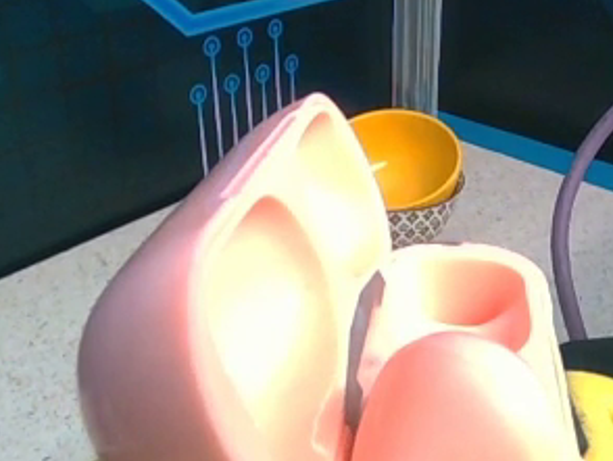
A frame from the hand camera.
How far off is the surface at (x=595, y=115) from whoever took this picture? 764 millimetres or so.
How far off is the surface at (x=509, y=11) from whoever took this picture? 796 millimetres or so.
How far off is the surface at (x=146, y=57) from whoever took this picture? 666 millimetres or so.
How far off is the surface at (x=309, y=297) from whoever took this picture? 73 millimetres or so.
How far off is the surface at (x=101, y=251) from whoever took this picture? 663 millimetres or so.
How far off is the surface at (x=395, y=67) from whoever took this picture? 890 millimetres or so.
